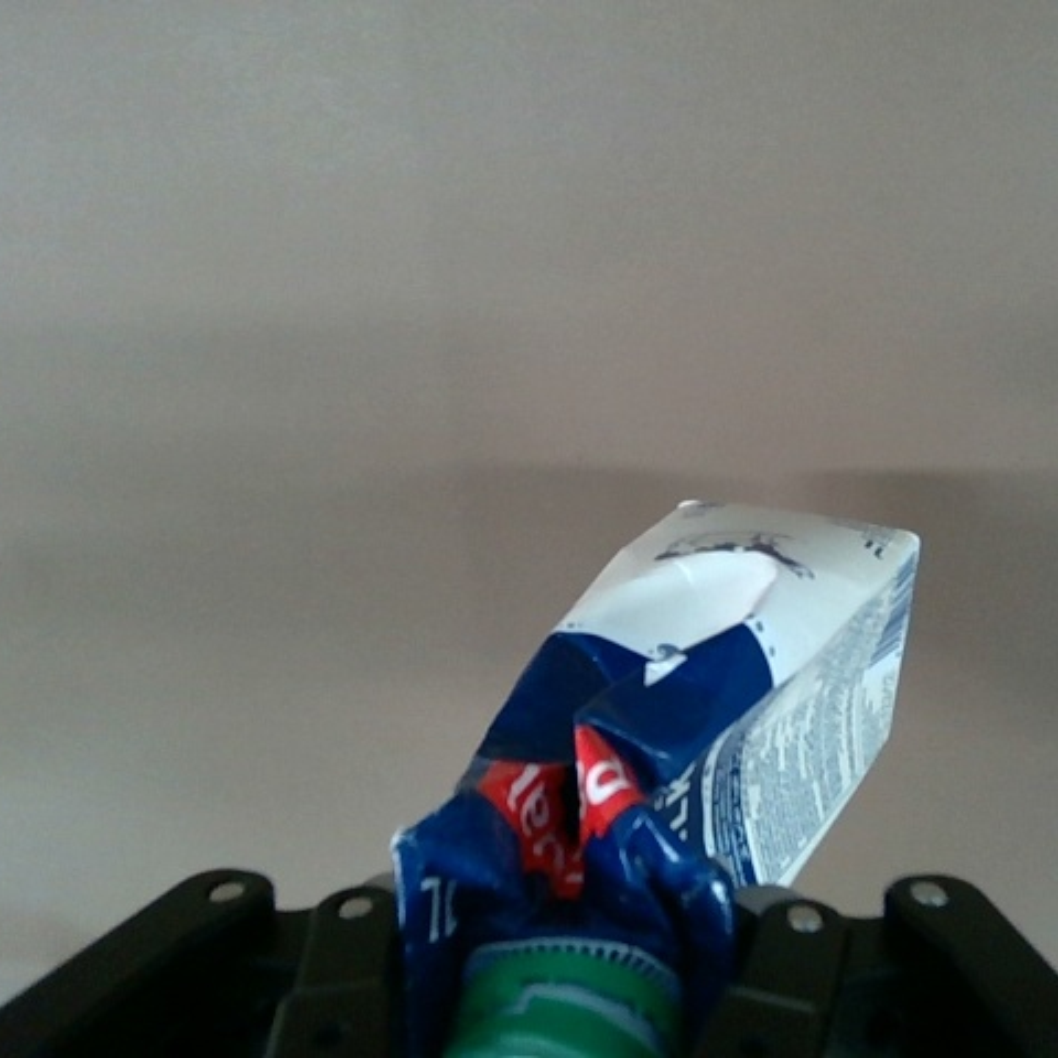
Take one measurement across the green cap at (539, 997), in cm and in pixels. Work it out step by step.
Real size ≈ 2.4 cm
Endpoints: (461, 997), (677, 997)
Size in the image = 677 - 461 = 216 px
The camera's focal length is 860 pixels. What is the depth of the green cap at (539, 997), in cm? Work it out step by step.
Distance = focal length × real size / size in the image = 860 × 2.4 / 216 = 9.6 cm
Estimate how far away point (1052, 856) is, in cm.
41.2
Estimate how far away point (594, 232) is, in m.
0.34
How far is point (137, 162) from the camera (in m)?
0.36
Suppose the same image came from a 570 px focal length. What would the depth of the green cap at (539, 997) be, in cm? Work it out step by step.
Distance = focal length × real size / size in the image = 570 × 2.4 / 216 = 6.3 cm
